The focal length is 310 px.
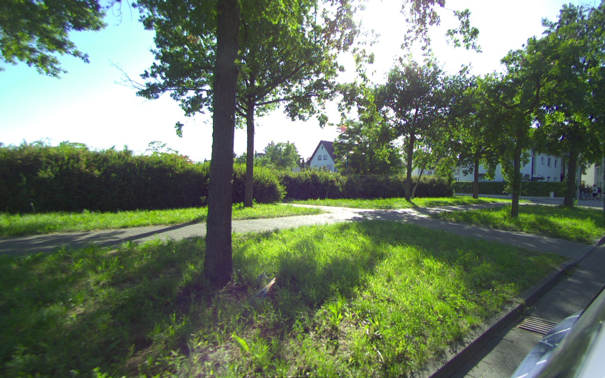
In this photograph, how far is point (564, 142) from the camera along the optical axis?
18.6 m

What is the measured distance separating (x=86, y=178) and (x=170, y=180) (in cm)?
300

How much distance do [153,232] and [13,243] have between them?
7.82 feet

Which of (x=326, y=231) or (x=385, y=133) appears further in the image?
(x=385, y=133)

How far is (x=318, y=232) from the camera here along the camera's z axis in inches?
277

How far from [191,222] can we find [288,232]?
3395 mm

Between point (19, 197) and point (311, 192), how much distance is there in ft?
60.4

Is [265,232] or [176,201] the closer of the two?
[265,232]

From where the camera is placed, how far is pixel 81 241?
608 cm

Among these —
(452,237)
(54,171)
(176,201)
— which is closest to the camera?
(452,237)

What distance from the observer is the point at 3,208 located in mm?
10573

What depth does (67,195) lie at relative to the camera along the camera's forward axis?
37.2 feet

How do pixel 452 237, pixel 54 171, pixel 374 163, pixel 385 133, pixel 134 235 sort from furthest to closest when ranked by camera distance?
pixel 374 163
pixel 385 133
pixel 54 171
pixel 452 237
pixel 134 235

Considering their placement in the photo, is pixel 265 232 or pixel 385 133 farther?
pixel 385 133

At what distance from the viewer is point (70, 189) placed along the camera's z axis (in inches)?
451

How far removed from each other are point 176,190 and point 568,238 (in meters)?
13.8

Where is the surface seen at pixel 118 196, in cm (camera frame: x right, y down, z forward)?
(-708, 40, 1234)

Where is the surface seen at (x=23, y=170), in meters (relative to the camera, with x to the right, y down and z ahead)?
(-9.92, -0.50, 11.29)

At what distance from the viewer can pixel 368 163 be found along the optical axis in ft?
145

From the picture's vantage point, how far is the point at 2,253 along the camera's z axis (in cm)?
498

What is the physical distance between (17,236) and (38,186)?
6.16 m

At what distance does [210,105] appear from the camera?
12.8 feet

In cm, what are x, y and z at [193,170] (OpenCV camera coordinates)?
(-475, -66, 1416)
